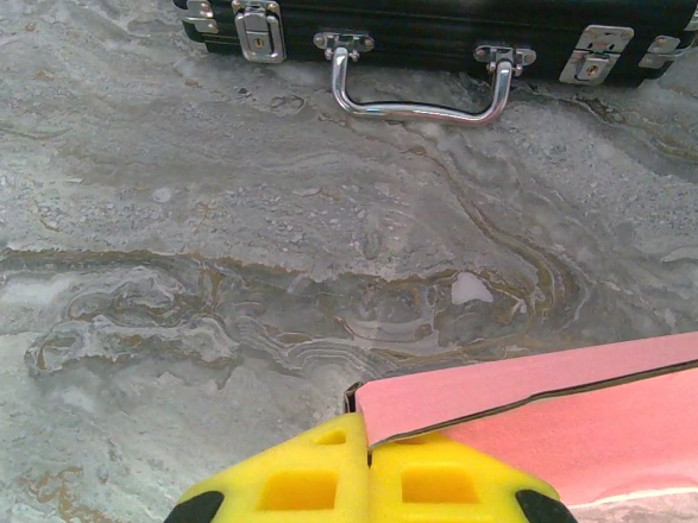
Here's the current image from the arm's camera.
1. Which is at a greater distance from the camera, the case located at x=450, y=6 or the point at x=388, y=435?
The case located at x=450, y=6 is farther.
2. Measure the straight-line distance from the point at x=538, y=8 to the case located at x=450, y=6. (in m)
Roughly 0.047m.
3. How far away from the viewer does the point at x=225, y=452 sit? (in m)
0.215m, roughly.
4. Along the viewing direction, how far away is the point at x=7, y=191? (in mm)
The camera is 271mm from the point at x=7, y=191.
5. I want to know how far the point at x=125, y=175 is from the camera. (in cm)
About 27.5cm.
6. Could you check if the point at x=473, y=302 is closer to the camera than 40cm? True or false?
True
